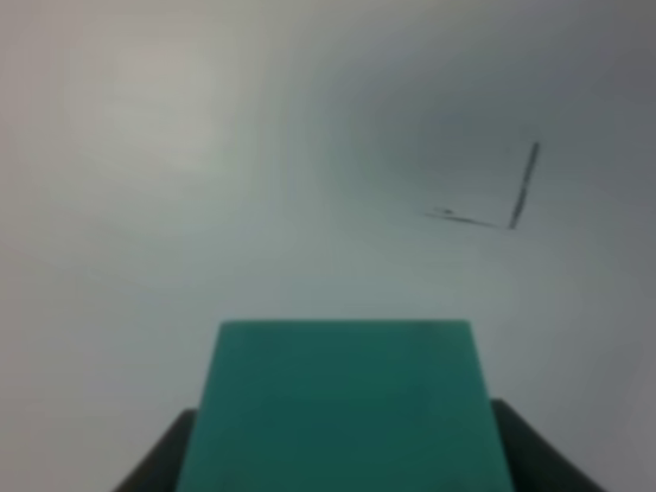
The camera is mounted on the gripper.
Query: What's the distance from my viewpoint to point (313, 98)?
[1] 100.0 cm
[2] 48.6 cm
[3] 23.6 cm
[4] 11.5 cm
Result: [3]
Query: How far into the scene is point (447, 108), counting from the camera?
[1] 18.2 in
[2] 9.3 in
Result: [2]
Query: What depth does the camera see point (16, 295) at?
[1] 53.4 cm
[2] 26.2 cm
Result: [2]
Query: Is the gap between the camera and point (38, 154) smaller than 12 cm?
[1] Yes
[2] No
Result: [2]
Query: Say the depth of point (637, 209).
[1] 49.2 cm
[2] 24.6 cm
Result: [2]
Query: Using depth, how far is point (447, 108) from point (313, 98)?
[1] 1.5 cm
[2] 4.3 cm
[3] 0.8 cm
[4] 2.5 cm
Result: [2]
